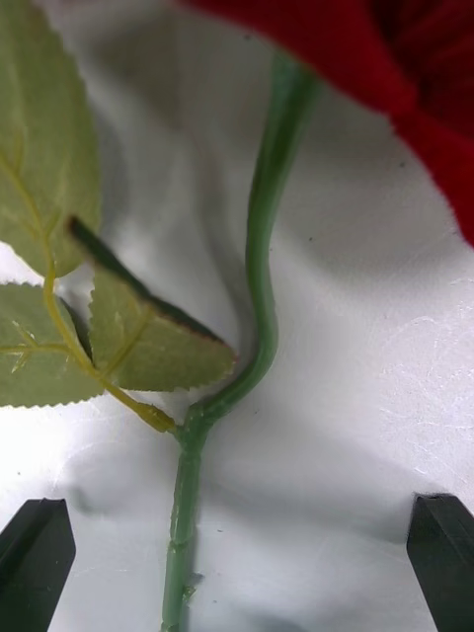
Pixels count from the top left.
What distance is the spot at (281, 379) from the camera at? The depth is 88 mm.
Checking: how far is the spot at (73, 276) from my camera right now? 85 mm from the camera.
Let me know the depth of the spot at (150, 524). Maybe 108 mm.
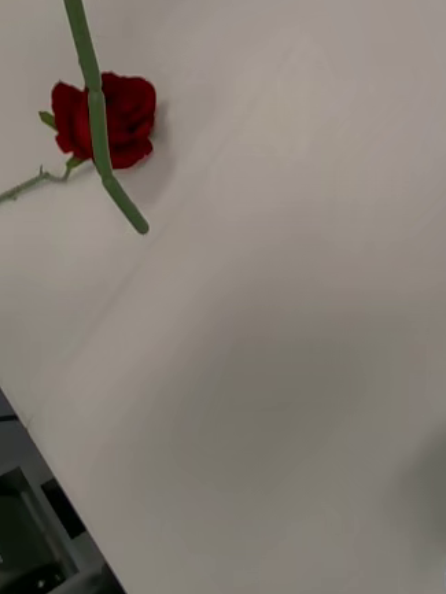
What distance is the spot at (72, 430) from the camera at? The depth is 478 mm.
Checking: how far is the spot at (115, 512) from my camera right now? 446 mm from the camera.
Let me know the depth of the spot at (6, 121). Maybe 566 mm.
